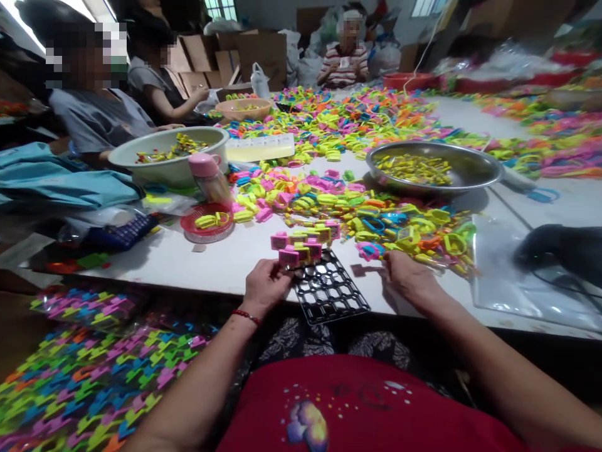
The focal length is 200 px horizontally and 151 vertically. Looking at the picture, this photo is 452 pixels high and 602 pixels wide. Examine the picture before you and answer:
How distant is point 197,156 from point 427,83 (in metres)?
1.98

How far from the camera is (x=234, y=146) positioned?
0.83 meters

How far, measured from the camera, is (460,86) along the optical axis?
4.531 feet

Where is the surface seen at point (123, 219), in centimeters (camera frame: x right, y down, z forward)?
(-35.7, -1.9, 36.5)

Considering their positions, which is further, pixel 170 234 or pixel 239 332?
pixel 170 234

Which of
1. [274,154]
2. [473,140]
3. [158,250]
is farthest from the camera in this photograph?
[473,140]

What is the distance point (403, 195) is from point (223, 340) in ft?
2.03

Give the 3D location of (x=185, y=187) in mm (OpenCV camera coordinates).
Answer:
(-355, -156, 572)

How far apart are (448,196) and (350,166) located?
1.216 ft

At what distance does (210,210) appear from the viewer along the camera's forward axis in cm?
58.3

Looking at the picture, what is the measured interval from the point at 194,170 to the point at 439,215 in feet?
2.02

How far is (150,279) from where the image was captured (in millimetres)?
418

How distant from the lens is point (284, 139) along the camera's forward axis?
0.83 meters

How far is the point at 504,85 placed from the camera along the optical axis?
1.35 metres

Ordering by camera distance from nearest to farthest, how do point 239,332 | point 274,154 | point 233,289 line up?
point 239,332, point 233,289, point 274,154

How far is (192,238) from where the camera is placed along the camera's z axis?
1.678ft

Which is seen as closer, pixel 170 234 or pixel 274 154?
pixel 170 234

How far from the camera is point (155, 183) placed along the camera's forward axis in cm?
52.7

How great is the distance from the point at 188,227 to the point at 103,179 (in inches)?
8.85

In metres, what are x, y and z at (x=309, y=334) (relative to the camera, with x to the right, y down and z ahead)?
(0.016, 0.292, 0.407)

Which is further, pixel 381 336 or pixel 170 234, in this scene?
pixel 170 234

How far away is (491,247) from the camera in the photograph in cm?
48.7

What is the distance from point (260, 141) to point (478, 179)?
0.80 m
